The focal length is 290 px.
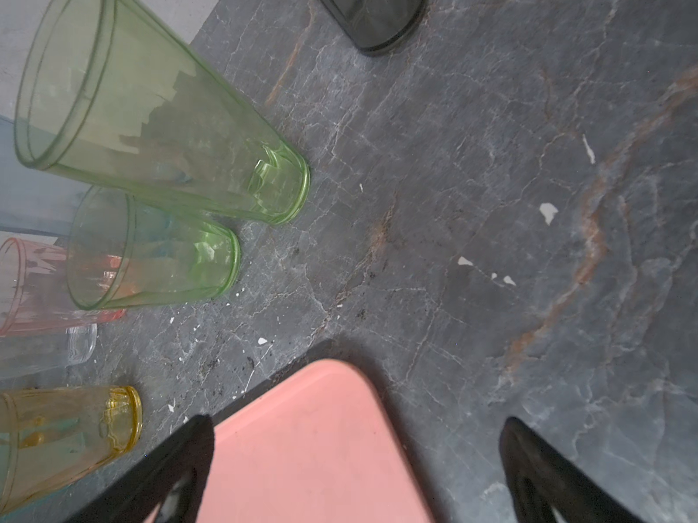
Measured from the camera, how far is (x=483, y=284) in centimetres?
16.0

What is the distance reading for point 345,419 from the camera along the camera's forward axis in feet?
0.610

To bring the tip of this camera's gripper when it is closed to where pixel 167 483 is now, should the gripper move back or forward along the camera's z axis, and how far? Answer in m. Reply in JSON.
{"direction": "back", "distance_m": 0.021}

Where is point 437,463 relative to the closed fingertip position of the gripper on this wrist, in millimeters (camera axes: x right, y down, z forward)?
(48, 53, 65)

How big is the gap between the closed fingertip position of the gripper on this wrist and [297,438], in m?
0.130

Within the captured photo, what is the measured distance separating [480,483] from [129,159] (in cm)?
22.2

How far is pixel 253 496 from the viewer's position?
0.213m

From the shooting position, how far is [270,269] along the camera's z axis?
0.240m

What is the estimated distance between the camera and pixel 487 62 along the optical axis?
0.175 meters

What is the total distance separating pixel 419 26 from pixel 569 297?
189mm

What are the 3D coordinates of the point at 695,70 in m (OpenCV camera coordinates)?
(0.156, -0.080, 0.129)

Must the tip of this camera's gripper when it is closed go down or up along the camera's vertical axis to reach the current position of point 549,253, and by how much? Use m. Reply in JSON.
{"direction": "up", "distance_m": 0.054}

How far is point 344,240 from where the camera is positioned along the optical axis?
0.209m

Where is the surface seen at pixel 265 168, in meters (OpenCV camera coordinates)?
(-0.054, -0.056, 0.191)

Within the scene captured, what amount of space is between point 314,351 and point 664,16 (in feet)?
0.834

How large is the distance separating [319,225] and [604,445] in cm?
19.4

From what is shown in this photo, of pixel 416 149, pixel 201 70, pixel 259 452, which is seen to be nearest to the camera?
pixel 201 70

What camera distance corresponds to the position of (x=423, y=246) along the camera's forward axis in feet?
0.588

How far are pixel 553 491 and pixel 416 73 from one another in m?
0.215

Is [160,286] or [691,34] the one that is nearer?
[691,34]

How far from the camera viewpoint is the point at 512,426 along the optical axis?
0.085 m

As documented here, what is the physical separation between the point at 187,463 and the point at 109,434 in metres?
0.275

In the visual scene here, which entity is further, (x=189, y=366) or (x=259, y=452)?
(x=189, y=366)

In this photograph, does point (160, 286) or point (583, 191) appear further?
point (160, 286)

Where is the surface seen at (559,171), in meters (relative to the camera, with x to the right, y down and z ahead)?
(0.110, -0.044, 0.149)

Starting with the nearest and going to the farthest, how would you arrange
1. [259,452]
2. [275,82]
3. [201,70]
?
1. [201,70]
2. [259,452]
3. [275,82]

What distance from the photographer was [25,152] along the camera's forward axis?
133 millimetres
